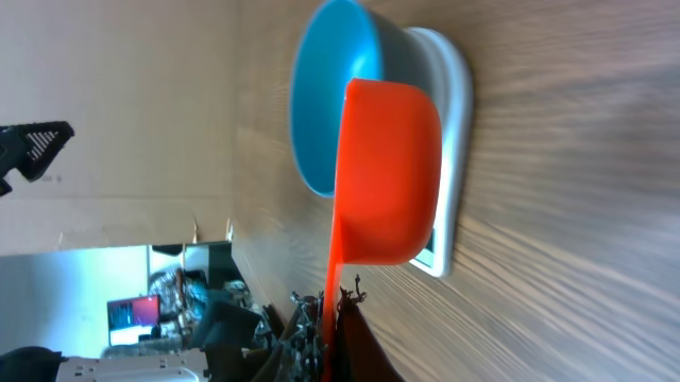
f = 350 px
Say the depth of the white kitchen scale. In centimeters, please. 27.3 centimetres
